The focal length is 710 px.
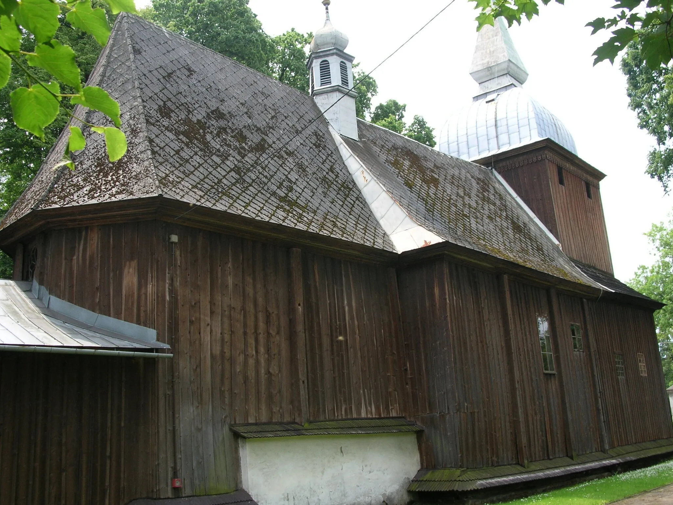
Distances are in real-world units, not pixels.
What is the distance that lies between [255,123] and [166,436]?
21.1 feet

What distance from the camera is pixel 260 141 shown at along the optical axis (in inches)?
511

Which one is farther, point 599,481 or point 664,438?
point 664,438

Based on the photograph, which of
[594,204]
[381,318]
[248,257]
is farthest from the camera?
[594,204]

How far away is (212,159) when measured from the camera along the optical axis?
1148cm

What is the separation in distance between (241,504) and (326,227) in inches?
188

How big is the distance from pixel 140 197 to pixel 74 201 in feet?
3.37

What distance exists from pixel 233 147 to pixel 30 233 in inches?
140

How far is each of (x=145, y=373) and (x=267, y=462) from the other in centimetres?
220

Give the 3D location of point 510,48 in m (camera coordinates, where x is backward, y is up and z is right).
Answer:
(-25.00, 7.20, 6.14)

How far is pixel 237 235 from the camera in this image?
10774mm

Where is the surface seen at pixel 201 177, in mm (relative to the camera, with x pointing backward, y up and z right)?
(-10844, 1155, -2068)

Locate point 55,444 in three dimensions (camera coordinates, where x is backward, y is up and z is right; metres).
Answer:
(-8.84, -2.40, -3.52)

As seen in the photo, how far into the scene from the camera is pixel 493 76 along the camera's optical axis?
24592 mm

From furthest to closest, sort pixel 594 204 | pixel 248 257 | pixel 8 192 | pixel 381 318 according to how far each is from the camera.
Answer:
pixel 594 204, pixel 8 192, pixel 381 318, pixel 248 257

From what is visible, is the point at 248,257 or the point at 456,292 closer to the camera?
the point at 248,257

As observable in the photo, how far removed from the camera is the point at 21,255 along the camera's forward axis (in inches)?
439

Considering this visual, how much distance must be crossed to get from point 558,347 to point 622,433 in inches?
148

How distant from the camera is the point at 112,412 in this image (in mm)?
9180

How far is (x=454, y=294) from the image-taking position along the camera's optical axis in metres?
13.2

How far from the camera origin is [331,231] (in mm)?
12055

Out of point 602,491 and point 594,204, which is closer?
point 602,491

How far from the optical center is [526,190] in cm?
2101
